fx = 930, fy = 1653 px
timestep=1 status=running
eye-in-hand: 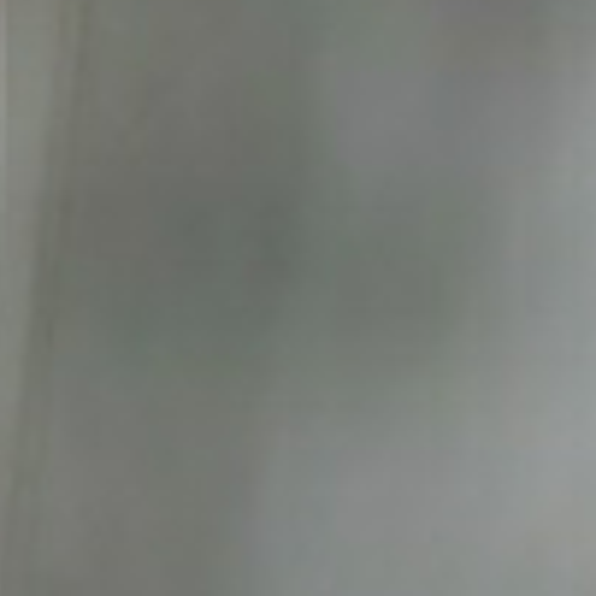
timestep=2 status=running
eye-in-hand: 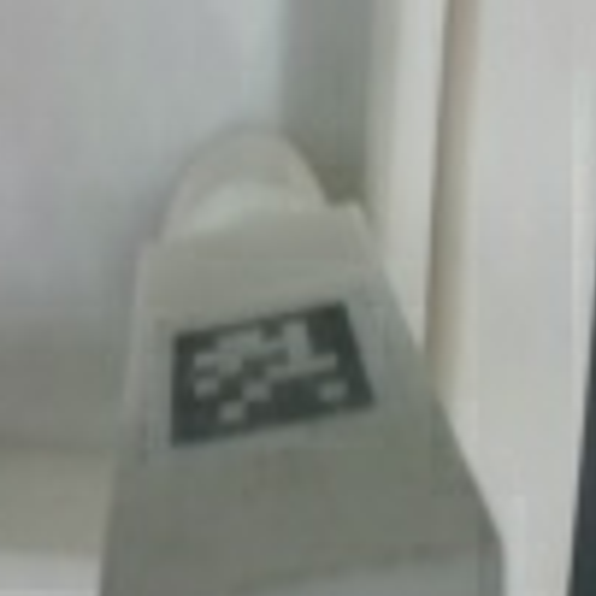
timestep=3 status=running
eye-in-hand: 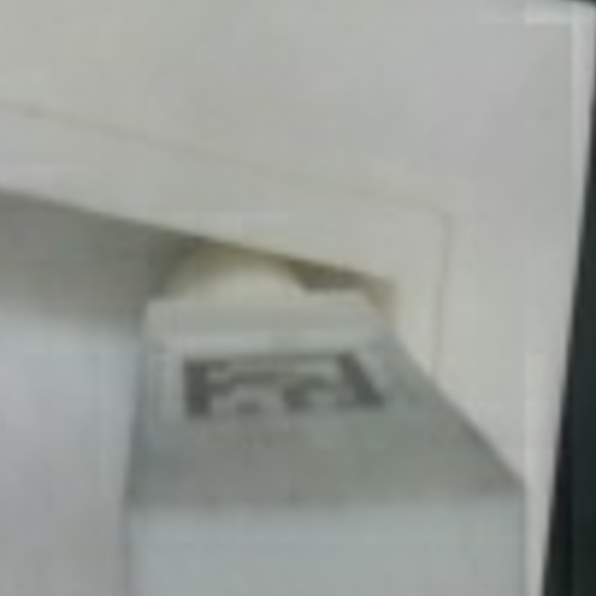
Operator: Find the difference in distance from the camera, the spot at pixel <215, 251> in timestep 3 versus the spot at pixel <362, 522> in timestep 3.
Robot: Taking the spot at pixel <362, 522> in timestep 3 as the reference, the spot at pixel <215, 251> in timestep 3 is farther away by 6.5 cm.
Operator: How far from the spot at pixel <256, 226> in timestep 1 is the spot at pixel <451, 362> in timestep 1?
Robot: Going straight from the spot at pixel <451, 362> in timestep 1 to the spot at pixel <256, 226> in timestep 1 covers 2.7 cm.
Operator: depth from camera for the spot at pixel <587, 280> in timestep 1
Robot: The spot at pixel <587, 280> in timestep 1 has a depth from the camera of 12.0 cm.
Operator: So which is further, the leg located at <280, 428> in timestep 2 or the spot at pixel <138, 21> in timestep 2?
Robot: Comparing how far the leg located at <280, 428> in timestep 2 and the spot at pixel <138, 21> in timestep 2 are from the camera, the farther is the spot at pixel <138, 21> in timestep 2.
